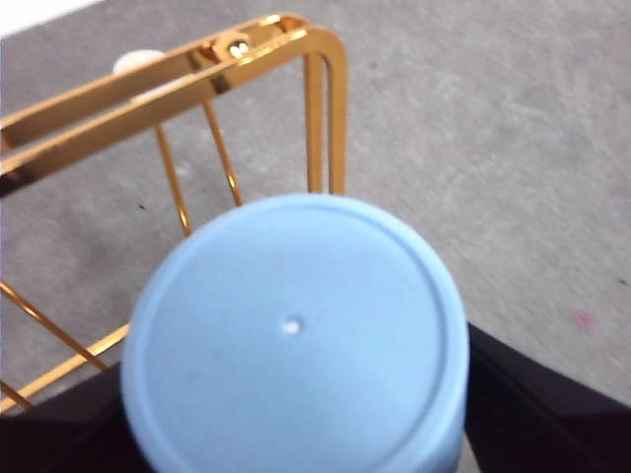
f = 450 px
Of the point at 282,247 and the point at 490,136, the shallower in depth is the point at 282,247.
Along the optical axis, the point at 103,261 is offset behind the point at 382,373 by 20.2cm.
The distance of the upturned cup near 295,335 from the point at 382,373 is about 1.6cm.
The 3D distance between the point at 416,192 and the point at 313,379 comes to 24.5cm.
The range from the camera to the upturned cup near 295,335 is 7.8cm.
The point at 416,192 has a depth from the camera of 30.3cm.
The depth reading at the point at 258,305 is 8.2cm.
